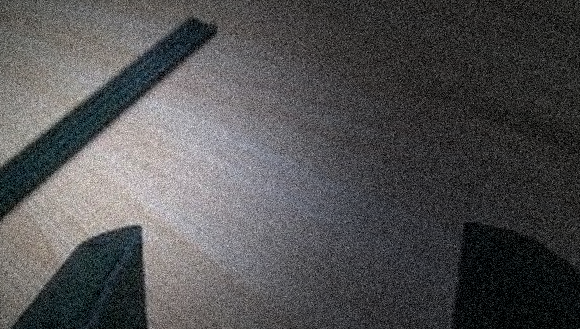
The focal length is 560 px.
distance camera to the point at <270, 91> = 25.2 centimetres
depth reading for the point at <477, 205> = 20.1 centimetres
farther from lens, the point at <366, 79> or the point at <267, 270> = the point at <366, 79>
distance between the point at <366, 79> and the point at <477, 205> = 7.8 centimetres
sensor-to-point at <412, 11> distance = 27.5 centimetres
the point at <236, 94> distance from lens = 25.4 centimetres
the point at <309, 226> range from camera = 20.4 centimetres
